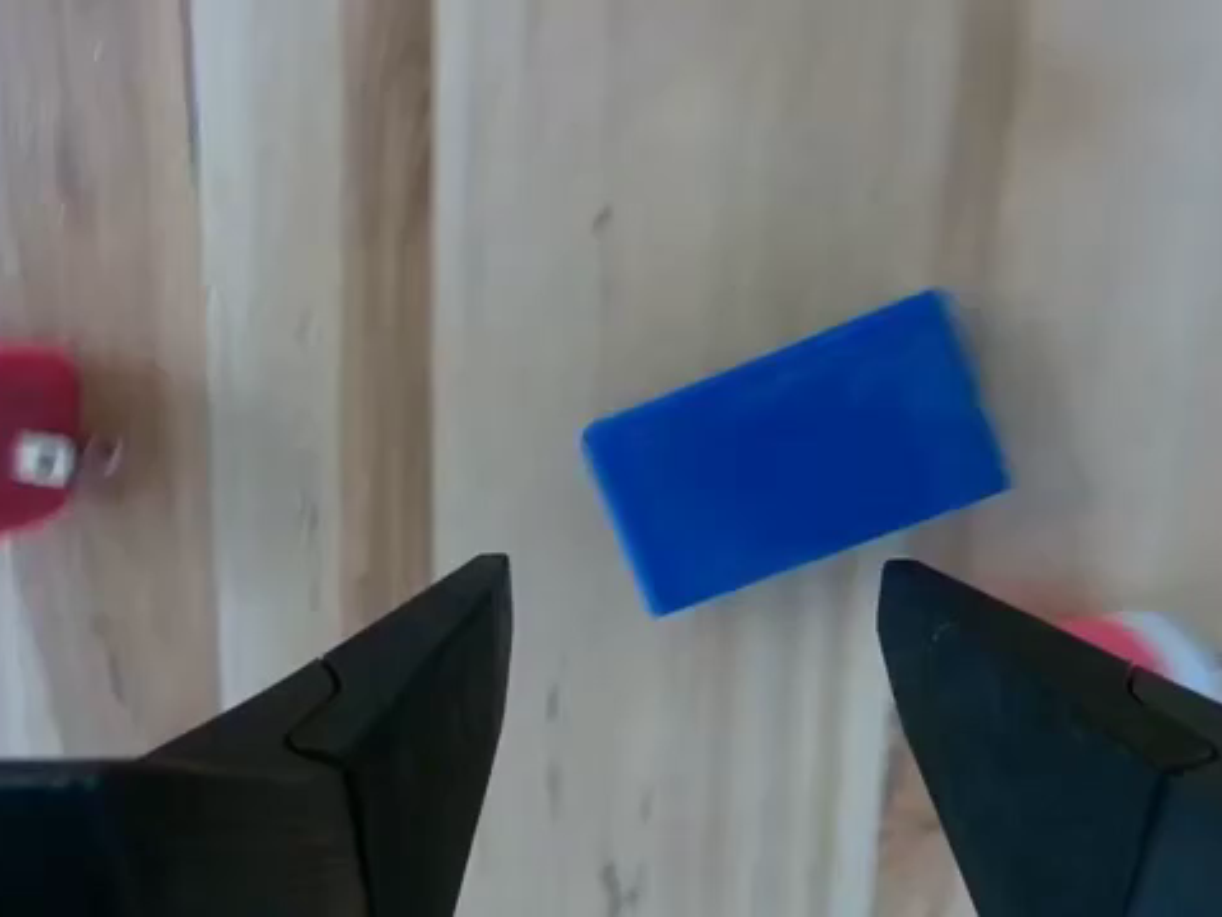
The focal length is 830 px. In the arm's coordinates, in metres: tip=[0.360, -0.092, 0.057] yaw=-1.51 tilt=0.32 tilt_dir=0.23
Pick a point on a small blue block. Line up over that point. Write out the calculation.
Small blue block: pixel (821, 447)
Where the gripper would land: (689, 574)
Offset right in the image ≈ 0.021 m
Offset up in the image ≈ 0.022 m
Image right, in the arm's axes = (cos(yaw), sin(yaw)) = (cos(-1.51), sin(-1.51)) = (0.061, -0.998)
Image up, in the arm's axes = (-sin(yaw), cos(yaw)) = (0.998, 0.061)
Move = offset right × image right + offset up × image up = 0.021 × (0.061, -0.998) + 0.022 × (0.998, 0.061) = (0.023, -0.020) m
Target = tip + move = (0.360, -0.092) + (0.023, -0.020) = (0.383, -0.112) m
Distance to move = √(0.023² + (-0.020)²) = 0.030 m
Lined up already (within 0.02 m)? 0.030 ≥ 0.02, so no
